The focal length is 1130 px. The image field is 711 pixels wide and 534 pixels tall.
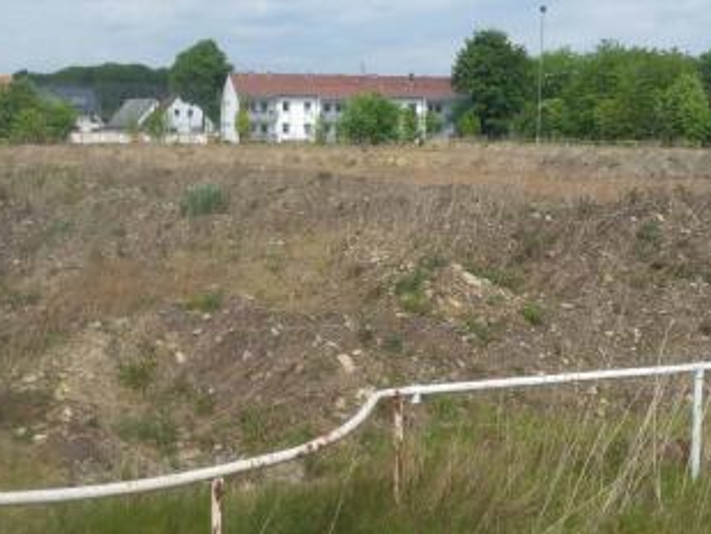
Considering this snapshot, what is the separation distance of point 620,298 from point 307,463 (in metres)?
7.14

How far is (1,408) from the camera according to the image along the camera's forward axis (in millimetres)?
9297

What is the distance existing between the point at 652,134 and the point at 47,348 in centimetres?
7320

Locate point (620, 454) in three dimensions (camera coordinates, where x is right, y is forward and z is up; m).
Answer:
(1.61, 7.01, -1.14)

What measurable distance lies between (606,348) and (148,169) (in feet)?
71.8

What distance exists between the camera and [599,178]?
107 feet

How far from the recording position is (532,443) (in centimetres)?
664

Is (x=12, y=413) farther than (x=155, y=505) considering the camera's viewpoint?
Yes

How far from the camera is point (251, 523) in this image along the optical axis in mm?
5437

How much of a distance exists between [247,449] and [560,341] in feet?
14.7

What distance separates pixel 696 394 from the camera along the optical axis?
20.4 feet

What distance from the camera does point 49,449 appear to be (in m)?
8.44

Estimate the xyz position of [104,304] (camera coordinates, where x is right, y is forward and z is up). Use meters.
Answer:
(-2.86, 12.73, -0.43)

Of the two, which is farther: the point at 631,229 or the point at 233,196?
the point at 233,196

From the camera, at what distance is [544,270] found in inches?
578

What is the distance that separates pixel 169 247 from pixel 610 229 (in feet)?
21.1

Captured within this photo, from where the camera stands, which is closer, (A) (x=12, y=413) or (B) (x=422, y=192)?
(A) (x=12, y=413)

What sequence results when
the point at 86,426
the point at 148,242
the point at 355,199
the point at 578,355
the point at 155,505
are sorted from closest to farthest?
the point at 155,505
the point at 86,426
the point at 578,355
the point at 148,242
the point at 355,199

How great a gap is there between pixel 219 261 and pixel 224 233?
6.11 ft

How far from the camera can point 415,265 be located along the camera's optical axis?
13.9m

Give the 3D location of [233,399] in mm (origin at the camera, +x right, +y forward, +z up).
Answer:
(-1087, 10010, -1176)

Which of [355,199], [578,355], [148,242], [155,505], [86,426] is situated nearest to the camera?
[155,505]

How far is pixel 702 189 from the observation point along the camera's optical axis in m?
23.8
